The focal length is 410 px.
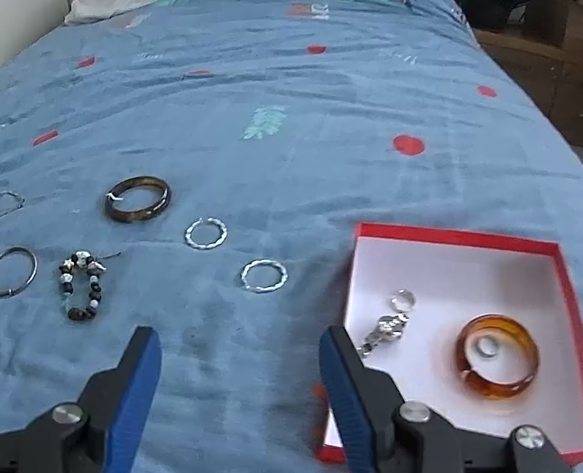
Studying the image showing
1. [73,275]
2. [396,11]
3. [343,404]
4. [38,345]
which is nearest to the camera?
[343,404]

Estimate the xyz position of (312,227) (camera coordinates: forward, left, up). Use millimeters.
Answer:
(402, -20, 9)

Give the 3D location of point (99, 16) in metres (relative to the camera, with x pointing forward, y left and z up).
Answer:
(1.148, 0.646, 0.771)

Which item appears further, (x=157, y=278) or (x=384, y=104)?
(x=384, y=104)

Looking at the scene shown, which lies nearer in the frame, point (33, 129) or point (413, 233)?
point (413, 233)

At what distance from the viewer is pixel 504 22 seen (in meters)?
1.30

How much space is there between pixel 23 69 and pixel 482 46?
154.6cm

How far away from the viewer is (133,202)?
1.405ft

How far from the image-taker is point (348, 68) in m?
0.71

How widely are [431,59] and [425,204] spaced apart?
514 millimetres

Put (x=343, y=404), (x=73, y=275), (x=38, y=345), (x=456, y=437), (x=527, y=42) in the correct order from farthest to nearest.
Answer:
(x=527, y=42) > (x=73, y=275) > (x=38, y=345) > (x=343, y=404) > (x=456, y=437)

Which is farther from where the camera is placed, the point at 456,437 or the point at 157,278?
the point at 157,278

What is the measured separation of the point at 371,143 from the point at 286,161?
0.403 feet

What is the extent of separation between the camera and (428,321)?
1.069ft

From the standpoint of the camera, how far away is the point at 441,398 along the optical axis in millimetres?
274

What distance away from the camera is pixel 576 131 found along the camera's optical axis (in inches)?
56.81

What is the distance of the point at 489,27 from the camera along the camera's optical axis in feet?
4.27

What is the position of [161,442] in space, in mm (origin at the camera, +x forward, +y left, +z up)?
(248, 87, -145)

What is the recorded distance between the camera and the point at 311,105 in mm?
600

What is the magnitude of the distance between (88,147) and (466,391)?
21.63 inches

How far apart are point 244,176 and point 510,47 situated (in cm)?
138.9

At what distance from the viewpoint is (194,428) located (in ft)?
0.84

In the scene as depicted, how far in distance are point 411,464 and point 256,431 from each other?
8.31 inches
